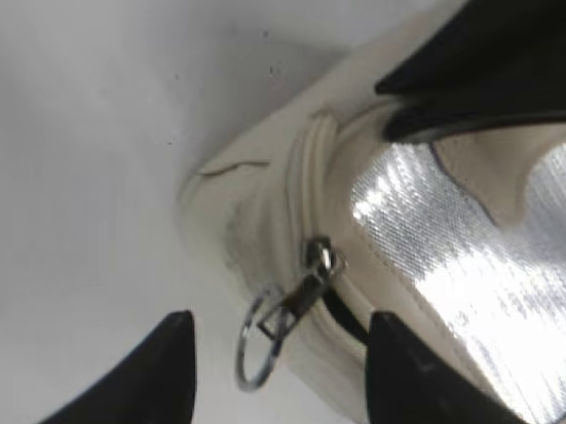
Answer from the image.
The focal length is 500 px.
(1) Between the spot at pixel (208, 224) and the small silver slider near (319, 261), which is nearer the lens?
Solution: small silver slider near (319, 261)
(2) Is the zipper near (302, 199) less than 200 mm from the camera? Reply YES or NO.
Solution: YES.
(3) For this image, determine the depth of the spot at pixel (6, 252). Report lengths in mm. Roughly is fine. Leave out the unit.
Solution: 229
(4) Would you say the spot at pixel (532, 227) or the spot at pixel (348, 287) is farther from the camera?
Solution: spot at pixel (532, 227)
